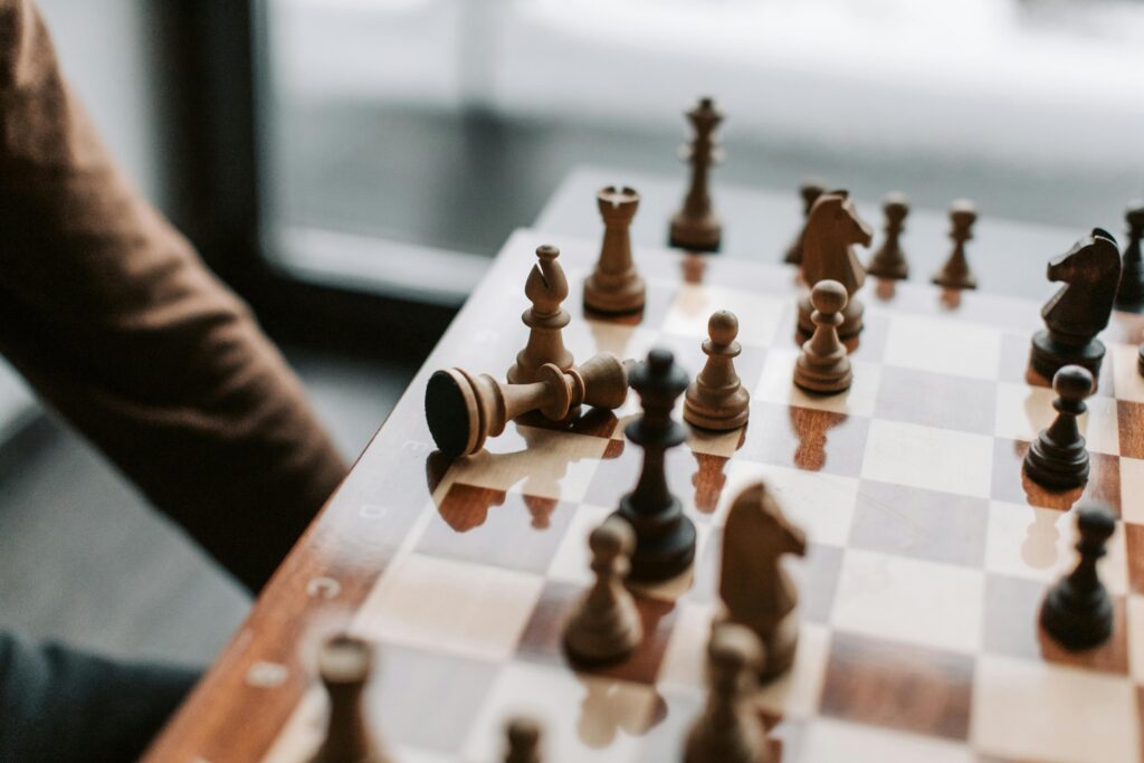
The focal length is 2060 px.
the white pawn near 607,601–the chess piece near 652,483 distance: 60 millimetres
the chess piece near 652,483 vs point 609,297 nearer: the chess piece near 652,483
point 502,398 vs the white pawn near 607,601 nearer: the white pawn near 607,601
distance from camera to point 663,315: 858 millimetres
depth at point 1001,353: 831 millimetres
